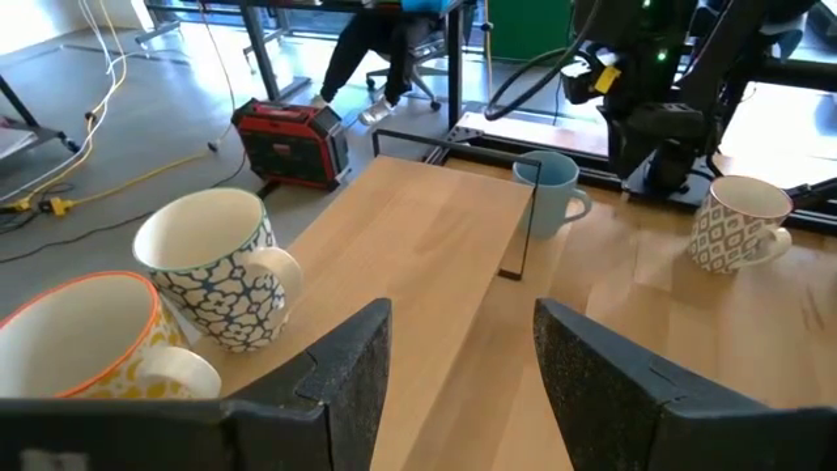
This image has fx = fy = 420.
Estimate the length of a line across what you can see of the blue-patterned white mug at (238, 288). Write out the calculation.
Real size ~ 12.4 cm
Edge pixels: (177, 199), (273, 339)
Apparent size = sqrt((273 - 177)**2 + (339 - 199)**2) = 170 px
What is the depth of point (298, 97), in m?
3.13
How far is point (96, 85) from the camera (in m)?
3.57
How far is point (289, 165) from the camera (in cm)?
220.4
